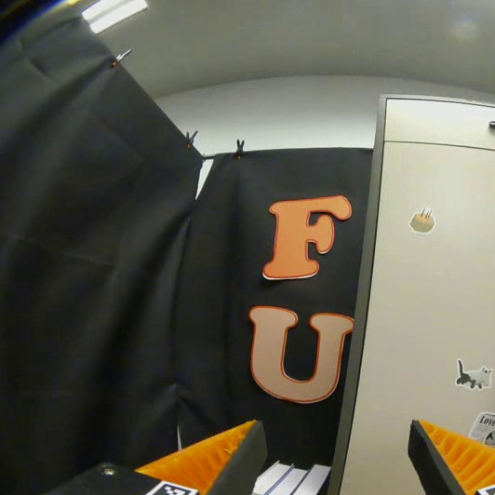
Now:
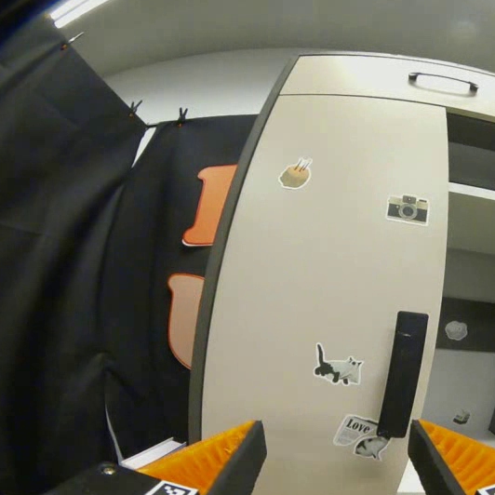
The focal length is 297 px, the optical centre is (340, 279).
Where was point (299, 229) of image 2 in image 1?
[435, 267]
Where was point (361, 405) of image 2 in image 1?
[492, 403]
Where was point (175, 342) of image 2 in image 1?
[259, 372]
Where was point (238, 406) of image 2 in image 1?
[384, 415]
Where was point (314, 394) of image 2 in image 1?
[452, 399]
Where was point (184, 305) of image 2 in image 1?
[269, 336]
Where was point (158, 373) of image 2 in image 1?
[236, 402]
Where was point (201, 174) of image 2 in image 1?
[272, 208]
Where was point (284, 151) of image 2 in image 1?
[406, 198]
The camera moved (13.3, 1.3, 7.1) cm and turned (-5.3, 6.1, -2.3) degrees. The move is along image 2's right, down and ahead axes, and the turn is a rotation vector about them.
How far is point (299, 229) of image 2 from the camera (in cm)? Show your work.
Same point in image 1: (435, 267)
Lens distortion: too large to triangulate
Depth ≈ 32.3 cm
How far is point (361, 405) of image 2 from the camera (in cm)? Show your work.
Same point in image 1: (492, 403)
Lens distortion: too large to triangulate
Depth ≈ 28.9 cm
